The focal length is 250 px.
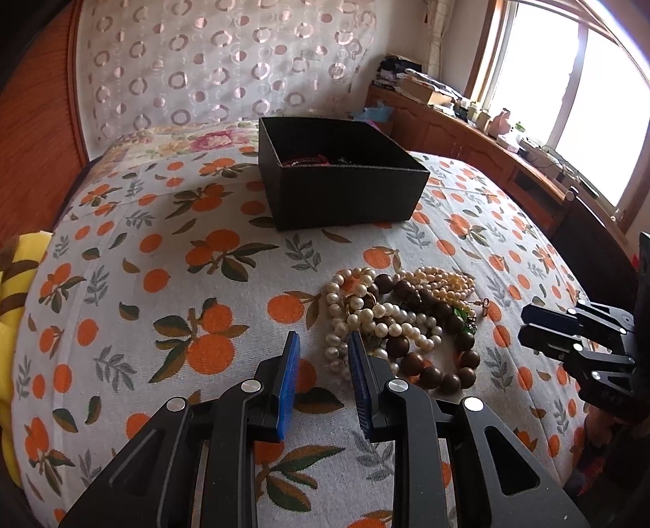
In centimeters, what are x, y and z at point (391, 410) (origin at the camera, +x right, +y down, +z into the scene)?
(2.1, 4.3, 7.0)

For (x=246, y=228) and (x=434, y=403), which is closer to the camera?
(x=434, y=403)

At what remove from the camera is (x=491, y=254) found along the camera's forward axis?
0.23 m

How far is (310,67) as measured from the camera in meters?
1.48

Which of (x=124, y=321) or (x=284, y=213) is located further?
(x=284, y=213)

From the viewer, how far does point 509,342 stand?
0.515 feet

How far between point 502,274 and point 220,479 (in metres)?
0.27

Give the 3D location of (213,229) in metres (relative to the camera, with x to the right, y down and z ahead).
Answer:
(-0.088, -0.037, 0.183)

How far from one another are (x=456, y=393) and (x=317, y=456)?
0.300 feet

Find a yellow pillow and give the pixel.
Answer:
(12, 292)

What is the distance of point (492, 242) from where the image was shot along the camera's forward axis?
242mm

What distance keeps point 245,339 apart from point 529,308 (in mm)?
208

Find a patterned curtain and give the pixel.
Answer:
(227, 61)

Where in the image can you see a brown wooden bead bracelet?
(443, 365)

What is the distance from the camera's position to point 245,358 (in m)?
0.12

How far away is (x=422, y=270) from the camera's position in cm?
18.3

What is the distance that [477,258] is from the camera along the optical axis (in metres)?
0.21

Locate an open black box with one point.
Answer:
(336, 170)

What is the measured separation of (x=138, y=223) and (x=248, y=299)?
0.14 meters

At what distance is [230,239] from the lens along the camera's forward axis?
0.18 meters

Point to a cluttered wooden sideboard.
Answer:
[467, 122]

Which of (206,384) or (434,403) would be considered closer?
(434,403)
